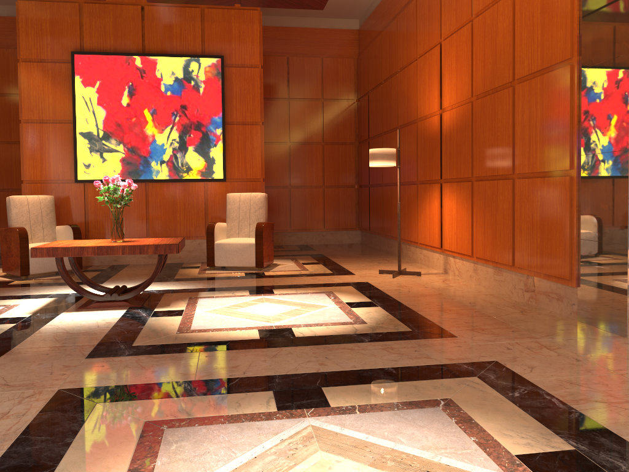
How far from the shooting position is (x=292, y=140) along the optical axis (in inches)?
393

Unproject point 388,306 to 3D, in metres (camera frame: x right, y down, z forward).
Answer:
(0.61, 0.76, 4.52)

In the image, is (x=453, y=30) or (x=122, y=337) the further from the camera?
(x=453, y=30)

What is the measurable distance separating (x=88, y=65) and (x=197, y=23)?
61.7 inches

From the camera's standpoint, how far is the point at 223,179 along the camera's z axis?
758 centimetres

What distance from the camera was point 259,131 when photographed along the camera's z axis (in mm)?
7706

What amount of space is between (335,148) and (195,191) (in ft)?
11.1

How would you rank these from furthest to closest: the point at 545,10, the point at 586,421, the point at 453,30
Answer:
the point at 453,30 → the point at 545,10 → the point at 586,421

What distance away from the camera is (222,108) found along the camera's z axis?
7542mm

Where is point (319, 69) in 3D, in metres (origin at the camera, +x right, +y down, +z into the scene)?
(0.08, -2.66, 10.01)

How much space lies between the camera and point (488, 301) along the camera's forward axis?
4.67m

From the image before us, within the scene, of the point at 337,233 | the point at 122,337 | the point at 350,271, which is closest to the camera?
the point at 122,337

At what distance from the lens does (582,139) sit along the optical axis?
151 inches

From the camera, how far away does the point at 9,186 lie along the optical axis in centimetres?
923

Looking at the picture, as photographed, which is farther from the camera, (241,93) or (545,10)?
(241,93)

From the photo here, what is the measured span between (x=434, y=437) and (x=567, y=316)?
244cm

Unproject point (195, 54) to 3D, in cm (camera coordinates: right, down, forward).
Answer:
(-164, -221, 753)

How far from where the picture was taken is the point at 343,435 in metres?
2.12

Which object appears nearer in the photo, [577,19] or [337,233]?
[577,19]

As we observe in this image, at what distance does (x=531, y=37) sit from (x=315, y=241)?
6.33m

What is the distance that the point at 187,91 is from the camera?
746 centimetres

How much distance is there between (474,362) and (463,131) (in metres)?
3.22

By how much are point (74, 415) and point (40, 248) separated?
244 cm
